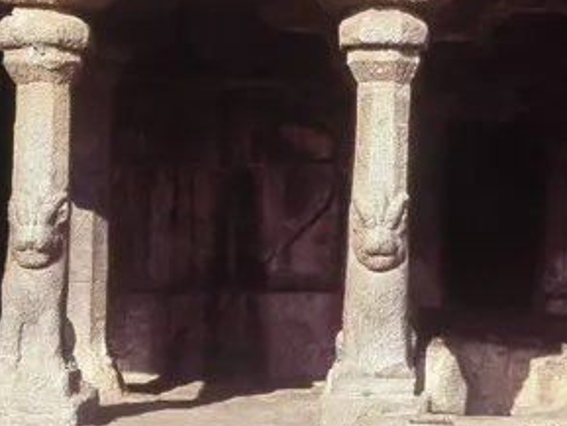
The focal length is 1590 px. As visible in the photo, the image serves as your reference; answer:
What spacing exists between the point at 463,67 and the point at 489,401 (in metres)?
2.43

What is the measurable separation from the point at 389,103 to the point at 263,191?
363 centimetres

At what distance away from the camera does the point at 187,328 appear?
10532 mm

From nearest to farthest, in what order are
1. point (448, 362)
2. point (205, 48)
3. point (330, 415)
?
1. point (330, 415)
2. point (448, 362)
3. point (205, 48)

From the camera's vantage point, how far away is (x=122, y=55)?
921cm

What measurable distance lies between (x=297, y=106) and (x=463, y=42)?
144cm

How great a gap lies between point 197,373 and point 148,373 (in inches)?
15.4

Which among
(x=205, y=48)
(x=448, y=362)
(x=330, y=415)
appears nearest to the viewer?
(x=330, y=415)

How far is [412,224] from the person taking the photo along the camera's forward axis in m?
10.2

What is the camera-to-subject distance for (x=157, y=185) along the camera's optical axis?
34.6 ft

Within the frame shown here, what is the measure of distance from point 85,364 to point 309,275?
232cm

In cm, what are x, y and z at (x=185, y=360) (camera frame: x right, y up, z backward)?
(-64, -97, -1045)

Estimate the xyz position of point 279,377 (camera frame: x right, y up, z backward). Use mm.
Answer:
(-26, -1082, -10416)

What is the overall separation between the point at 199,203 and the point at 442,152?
166 centimetres

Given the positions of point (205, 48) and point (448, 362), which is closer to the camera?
point (448, 362)

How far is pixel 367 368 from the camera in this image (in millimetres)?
7016

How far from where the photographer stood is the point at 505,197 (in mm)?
10770

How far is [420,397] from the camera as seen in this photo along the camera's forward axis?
702cm

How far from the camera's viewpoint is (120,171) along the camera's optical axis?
1028cm

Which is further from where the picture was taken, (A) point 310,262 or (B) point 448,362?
(A) point 310,262

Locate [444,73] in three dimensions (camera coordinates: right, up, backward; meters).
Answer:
(1.04, 0.90, -10.26)

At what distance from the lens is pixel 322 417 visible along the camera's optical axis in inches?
275

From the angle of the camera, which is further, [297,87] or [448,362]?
[297,87]
